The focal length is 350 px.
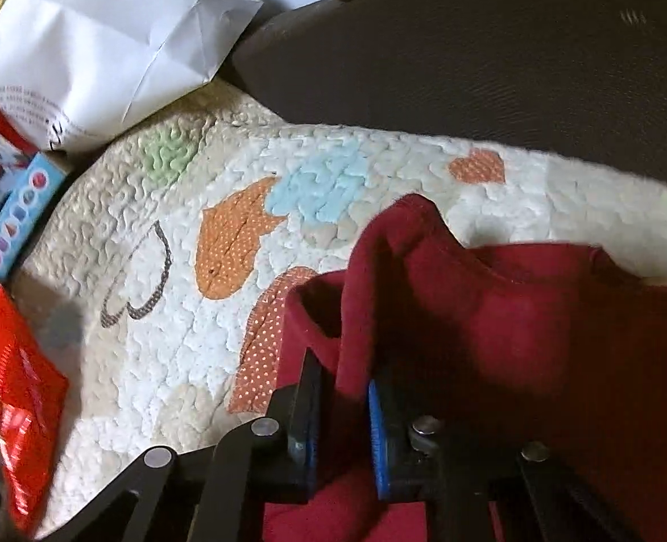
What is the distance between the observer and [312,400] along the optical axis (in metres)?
0.09

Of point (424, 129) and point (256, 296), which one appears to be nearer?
point (256, 296)

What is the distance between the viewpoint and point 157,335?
9.39 inches

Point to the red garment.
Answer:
(533,349)

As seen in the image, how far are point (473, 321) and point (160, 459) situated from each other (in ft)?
0.38

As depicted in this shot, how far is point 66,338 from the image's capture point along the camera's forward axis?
30.0 cm

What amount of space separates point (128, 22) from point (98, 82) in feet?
0.25

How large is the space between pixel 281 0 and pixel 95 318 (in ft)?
1.43

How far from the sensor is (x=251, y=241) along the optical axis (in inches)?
9.55

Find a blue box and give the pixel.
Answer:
(21, 212)

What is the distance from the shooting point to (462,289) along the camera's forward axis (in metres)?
0.13

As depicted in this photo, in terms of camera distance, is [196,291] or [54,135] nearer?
[196,291]

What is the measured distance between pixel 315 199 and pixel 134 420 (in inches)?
8.17

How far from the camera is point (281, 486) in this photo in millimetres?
64

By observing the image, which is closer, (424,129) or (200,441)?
(200,441)

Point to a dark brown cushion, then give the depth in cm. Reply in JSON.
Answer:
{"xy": [533, 36], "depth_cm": 14.8}

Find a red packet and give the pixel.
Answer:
[9, 377]

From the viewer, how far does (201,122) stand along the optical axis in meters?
0.38

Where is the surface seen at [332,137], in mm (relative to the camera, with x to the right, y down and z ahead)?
(-1, -112, 281)

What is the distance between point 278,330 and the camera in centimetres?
19.6

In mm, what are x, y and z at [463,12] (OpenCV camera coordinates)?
(81, -162, 165)
